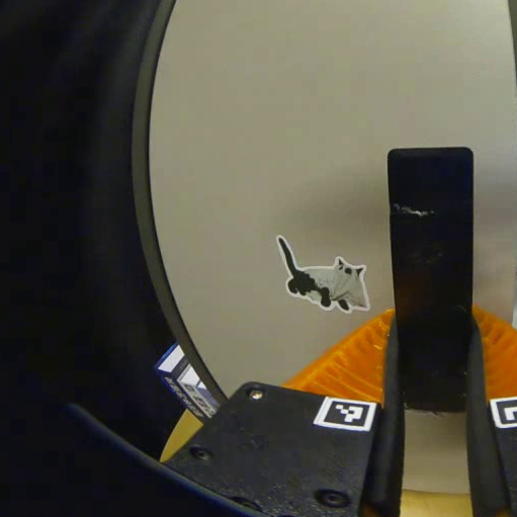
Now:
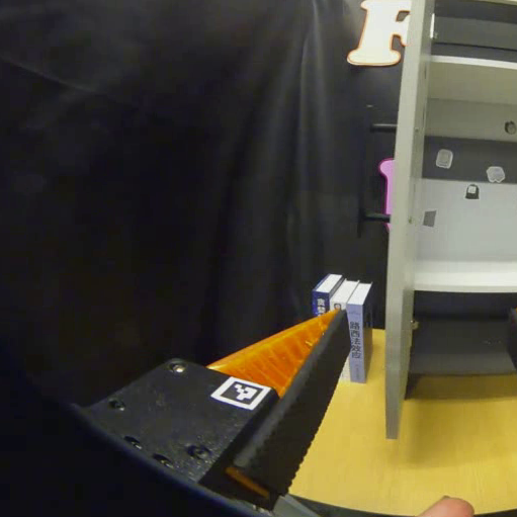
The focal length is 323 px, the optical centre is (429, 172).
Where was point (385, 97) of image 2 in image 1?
hidden
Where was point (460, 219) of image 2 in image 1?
hidden
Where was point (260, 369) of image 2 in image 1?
on the gripper
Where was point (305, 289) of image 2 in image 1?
hidden
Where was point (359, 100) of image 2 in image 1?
hidden
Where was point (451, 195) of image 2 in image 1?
hidden
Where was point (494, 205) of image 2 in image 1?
hidden
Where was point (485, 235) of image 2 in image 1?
hidden
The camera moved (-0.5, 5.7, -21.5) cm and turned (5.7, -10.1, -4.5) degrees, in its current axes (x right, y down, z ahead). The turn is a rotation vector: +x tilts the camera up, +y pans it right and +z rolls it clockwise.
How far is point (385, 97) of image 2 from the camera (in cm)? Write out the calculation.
Same point in image 1: hidden, so can't triangulate
Depth by eye ≈ 92.7 cm
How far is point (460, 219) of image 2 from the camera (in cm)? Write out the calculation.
Same point in image 1: hidden, so can't triangulate
Depth by eye ≈ 74.2 cm
